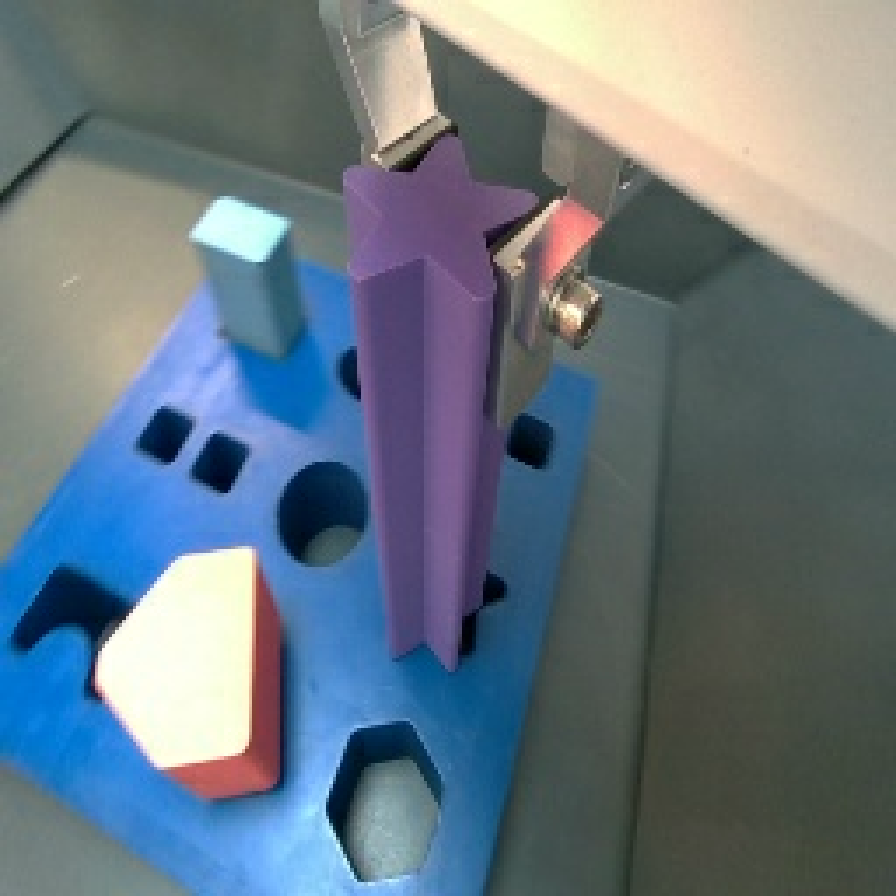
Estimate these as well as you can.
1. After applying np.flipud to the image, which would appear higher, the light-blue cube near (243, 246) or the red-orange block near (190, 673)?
the red-orange block
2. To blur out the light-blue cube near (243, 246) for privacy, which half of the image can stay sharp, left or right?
right
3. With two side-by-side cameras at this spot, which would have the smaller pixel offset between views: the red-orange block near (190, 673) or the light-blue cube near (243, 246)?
the light-blue cube
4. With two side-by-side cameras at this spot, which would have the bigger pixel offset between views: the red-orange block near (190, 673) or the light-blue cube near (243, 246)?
the red-orange block
